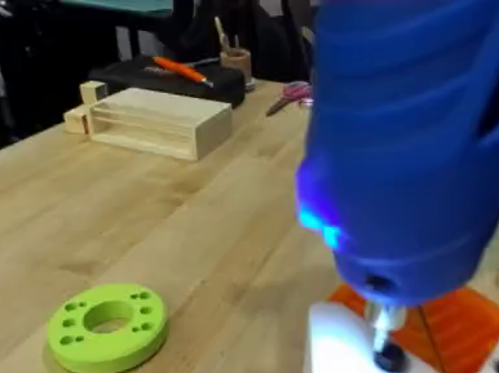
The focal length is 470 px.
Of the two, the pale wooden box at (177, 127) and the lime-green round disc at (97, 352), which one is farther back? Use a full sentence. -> Comparing the pale wooden box at (177, 127) with the lime-green round disc at (97, 352), the object at greater depth is the pale wooden box.
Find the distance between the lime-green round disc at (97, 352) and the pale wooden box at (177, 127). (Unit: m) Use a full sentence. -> The Euclidean distance from the lime-green round disc at (97, 352) to the pale wooden box at (177, 127) measures 0.398 metres.
